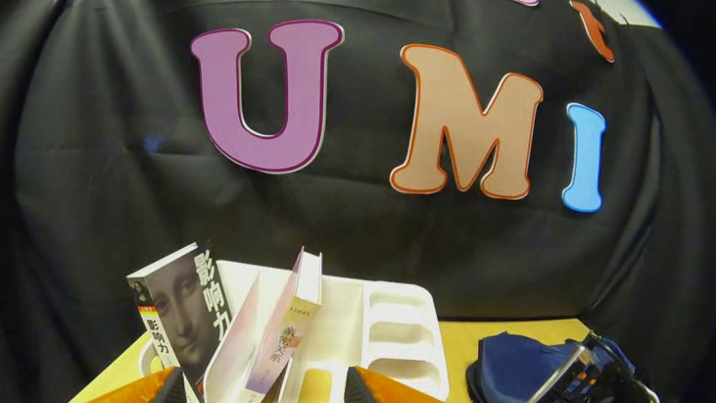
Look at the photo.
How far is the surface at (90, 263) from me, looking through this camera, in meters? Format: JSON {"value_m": 0.447}
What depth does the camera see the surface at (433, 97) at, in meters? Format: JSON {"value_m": 0.526}
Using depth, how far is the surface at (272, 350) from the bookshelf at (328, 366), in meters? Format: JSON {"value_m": 0.235}
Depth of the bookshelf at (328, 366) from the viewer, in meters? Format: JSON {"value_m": 0.475}
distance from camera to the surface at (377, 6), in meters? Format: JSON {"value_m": 0.478}
